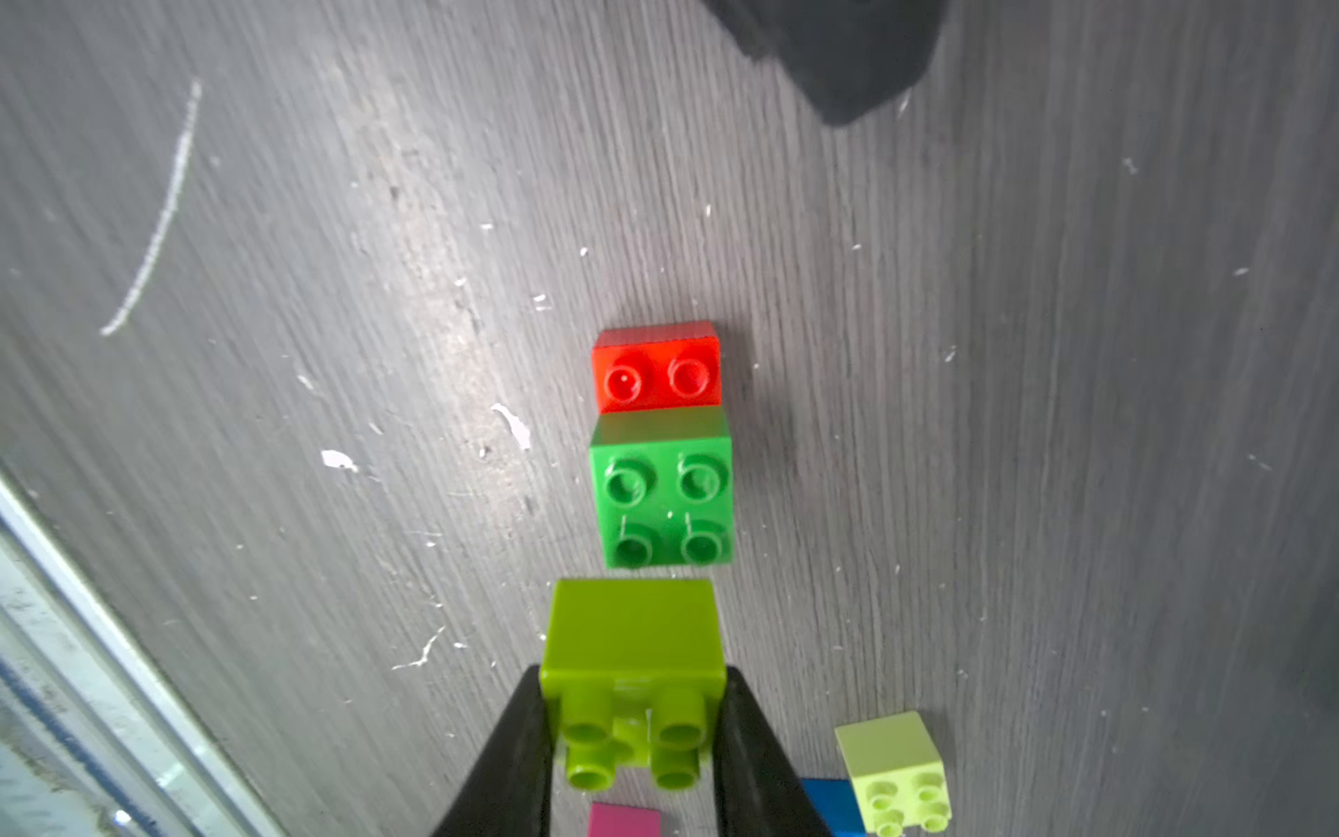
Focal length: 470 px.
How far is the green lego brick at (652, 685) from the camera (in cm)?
8.0
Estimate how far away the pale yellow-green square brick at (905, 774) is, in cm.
16.0
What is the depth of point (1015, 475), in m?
0.142
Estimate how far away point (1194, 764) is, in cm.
18.4
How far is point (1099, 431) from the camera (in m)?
0.136
